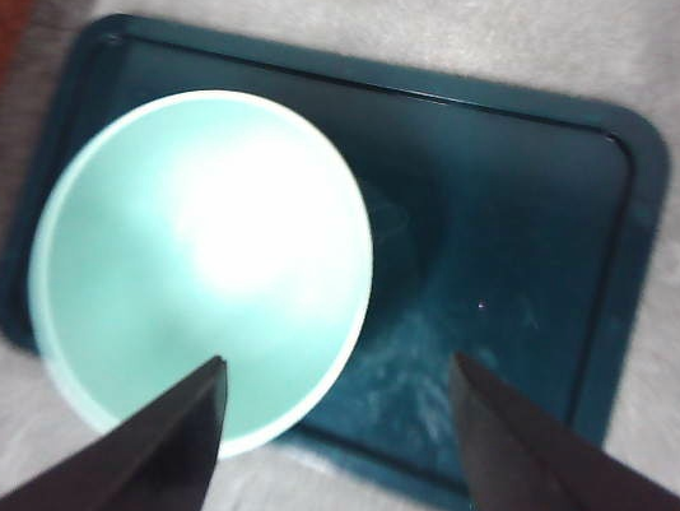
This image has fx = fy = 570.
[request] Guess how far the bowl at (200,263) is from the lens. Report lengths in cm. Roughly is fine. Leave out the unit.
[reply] 25
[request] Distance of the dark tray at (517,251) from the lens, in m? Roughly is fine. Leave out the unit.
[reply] 0.22
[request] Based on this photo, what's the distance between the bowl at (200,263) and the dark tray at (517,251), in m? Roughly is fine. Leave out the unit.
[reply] 0.13
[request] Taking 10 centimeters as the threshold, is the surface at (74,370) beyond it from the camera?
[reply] yes
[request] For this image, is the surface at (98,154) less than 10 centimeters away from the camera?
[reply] no
